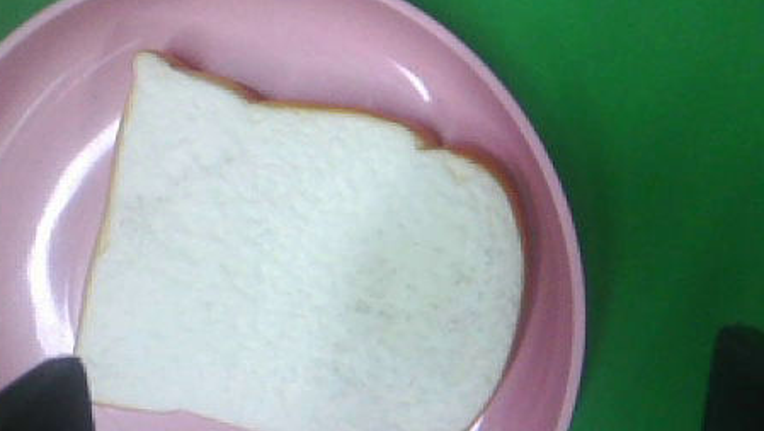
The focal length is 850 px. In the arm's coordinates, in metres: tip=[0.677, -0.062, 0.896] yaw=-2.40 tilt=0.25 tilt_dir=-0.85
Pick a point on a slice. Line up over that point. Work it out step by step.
Slice: at (307, 273)
Where the gripper would land: (369, 239)
Gap right in the image ≈ -0.019 m
Gap up in the image ≈ -0.010 m
Image right, in the arm's axes = (cos(yaw), sin(yaw)) = (cos(-2.40), sin(-2.40)) = (-0.737, -0.675)
Image up, in the arm's axes = (-sin(yaw), cos(yaw)) = (0.675, -0.737)
Move = gap right * image right + gap up * image up = -0.019 * (-0.737, -0.675) + (-0.010) * (0.675, -0.737) = (0.007, 0.020) m
Target = tip + move = (0.677, -0.062) + (0.007, 0.020) = (0.684, -0.042) m
Length of the move = sqrt(0.007^2 + 0.020^2) = 0.021 m
Lined up before moving (within 0.02 m)? 0.021 >= 0.02, so no
